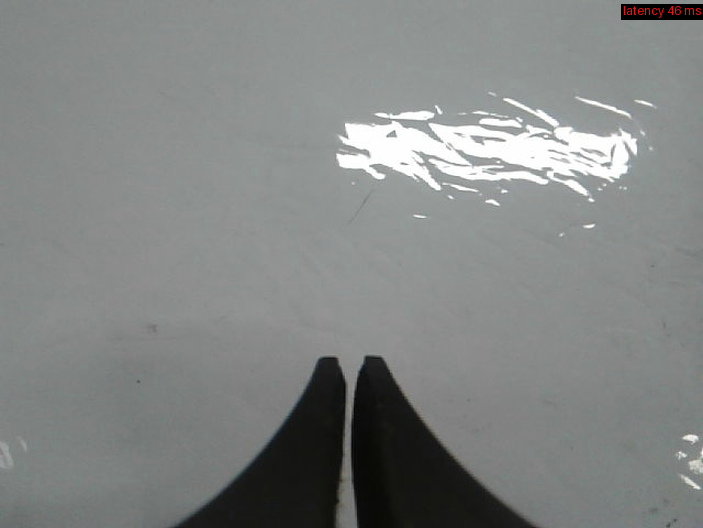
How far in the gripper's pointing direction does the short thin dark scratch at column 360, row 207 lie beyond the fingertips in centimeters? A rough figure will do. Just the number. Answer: 11
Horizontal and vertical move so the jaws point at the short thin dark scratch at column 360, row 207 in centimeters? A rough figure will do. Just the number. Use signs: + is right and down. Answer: (1, -1)
